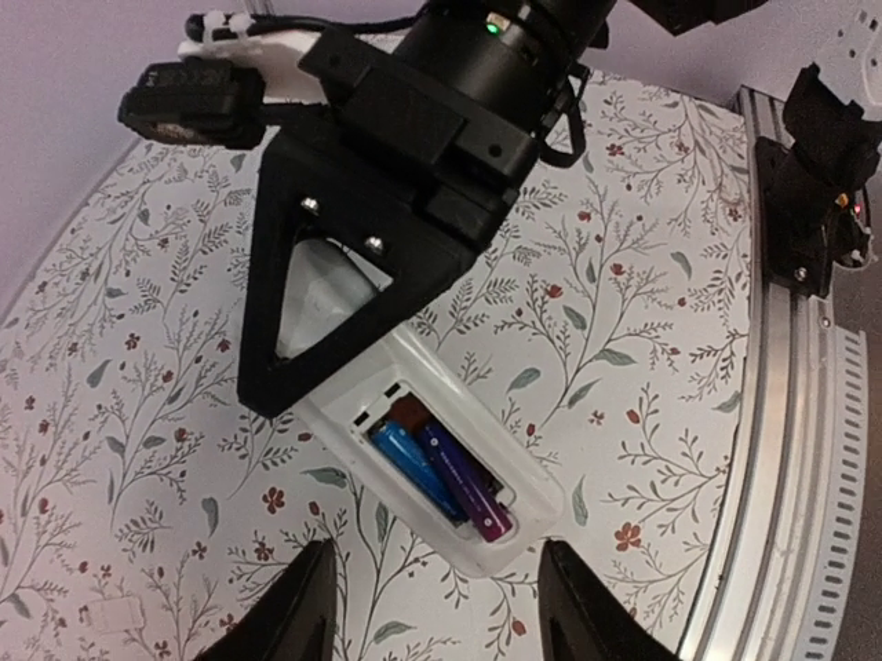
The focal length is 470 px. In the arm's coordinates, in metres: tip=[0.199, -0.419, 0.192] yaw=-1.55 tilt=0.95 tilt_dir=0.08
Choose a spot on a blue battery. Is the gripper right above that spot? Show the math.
Blue battery: pixel (393, 441)
Where the gripper would land: (452, 566)
Offset right in the image ~ -0.017 m
Offset up in the image ~ 0.040 m
Image right, in the arm's axes = (cos(yaw), sin(yaw)) = (cos(-1.55), sin(-1.55)) = (0.021, -1.000)
Image up, in the arm's axes = (-sin(yaw), cos(yaw)) = (1.000, 0.021)
Move = offset right * image right + offset up * image up = -0.017 * (0.021, -1.000) + 0.040 * (1.000, 0.021) = (0.040, 0.018) m
Goal = tip + move = (0.199, -0.419) + (0.040, 0.018) = (0.239, -0.401) m
Distance to move = sqrt(0.040**2 + 0.018**2) = 0.044 m
Lined up (within 0.02 m)? 0.044 >= 0.02, so no
